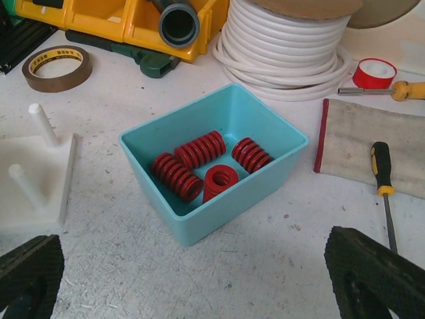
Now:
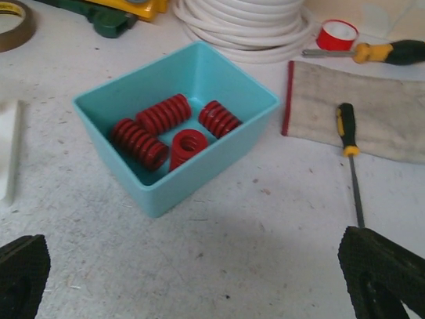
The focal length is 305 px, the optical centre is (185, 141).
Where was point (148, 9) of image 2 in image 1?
[189, 52]
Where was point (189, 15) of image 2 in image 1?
[227, 57]
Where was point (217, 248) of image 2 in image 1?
[246, 280]
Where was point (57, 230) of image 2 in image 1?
[100, 252]
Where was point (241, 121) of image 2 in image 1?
[273, 158]
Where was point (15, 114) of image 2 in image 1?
[70, 146]
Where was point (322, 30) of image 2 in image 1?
[358, 68]
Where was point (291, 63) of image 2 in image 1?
[326, 101]
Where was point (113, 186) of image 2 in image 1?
[151, 215]
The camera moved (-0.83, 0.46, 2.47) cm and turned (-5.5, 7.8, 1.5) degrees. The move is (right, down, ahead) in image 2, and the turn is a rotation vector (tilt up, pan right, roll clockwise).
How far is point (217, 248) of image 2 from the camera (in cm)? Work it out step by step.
In image 1: (246, 280)
Lens distortion: small
Corrected for the turn = (246, 280) rotated by (5.5, -7.8, -1.5) degrees = (205, 243)
Shift in x = 205 - 217 = -12 px
Pixels from centre = 205 - 185 = 20 px
Depth = (focal length * move right - pixels from centre * move ahead) / shift = (305 * (-0.83) - 20 * 2.47) / (-12) = (-253.15 - 49.4) / (-12) = -302.55 / (-12) = 25.2 cm
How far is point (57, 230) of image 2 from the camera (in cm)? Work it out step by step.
In image 1: (100, 252)
Lens distortion: small
Corrected for the turn = (100, 252) rotated by (5.5, -7.8, -1.5) degrees = (59, 227)
Shift in y = 227 - 230 = -3 px, too small to triangulate
Depth: about 25.0 cm
